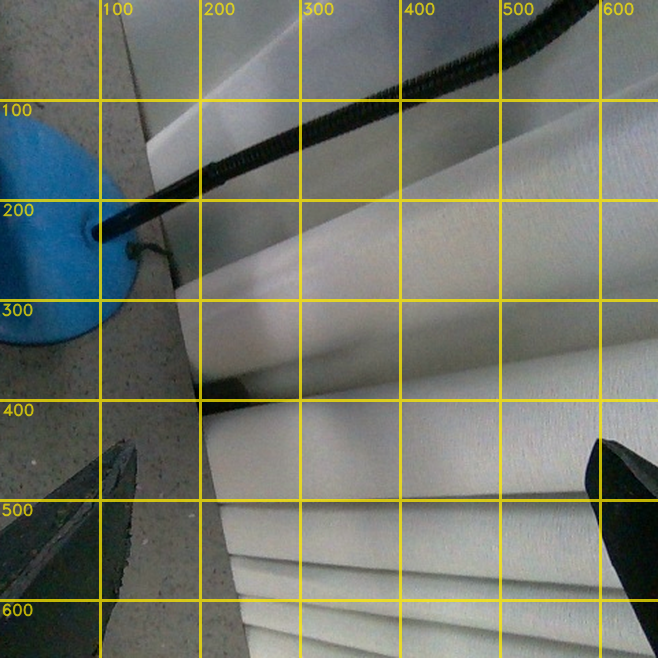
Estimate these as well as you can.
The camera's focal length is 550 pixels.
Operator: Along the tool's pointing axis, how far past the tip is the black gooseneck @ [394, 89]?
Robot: Close to 14.0 cm.
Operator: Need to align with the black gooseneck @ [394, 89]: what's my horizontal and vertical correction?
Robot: Move 2.1 cm to the right and 4.8 cm up to align with the black gooseneck @ [394, 89].
